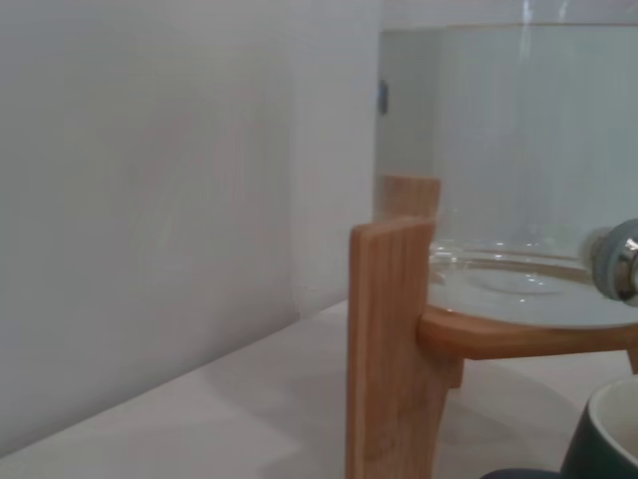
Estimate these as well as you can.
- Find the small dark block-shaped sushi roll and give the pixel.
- Not visible
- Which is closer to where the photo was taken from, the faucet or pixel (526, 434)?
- The faucet
